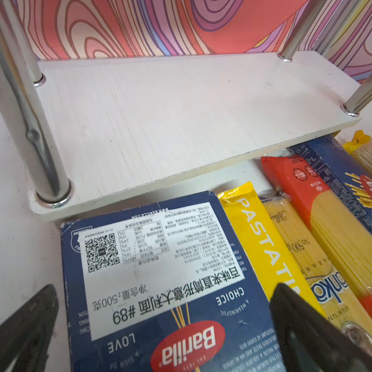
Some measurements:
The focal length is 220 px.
1. Along the tool's pointing axis, how far past the tip is the wide Barilla box at (152, 286)?
1.6 inches
2. Along the tool's pointing axis, how far past the tip is the shelves at (169, 120)?
8.2 inches
3. In image space from the wrist cam, does the gripper go up or down toward the shelves at (169, 120)?
Up
4. How far left/right must the TCP travel to sit in line with the wide Barilla box at (152, 286)?
Left: 0.3 inches
